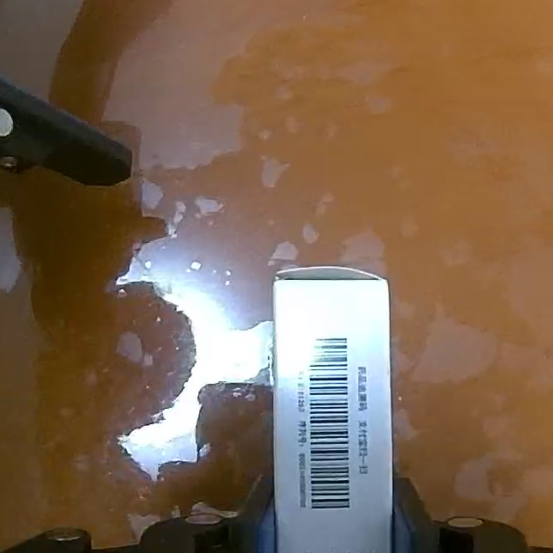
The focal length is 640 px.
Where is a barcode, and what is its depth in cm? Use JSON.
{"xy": [325, 381], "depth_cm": 11.1}
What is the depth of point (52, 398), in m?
0.16
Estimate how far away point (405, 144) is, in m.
0.17
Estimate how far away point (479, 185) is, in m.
0.17
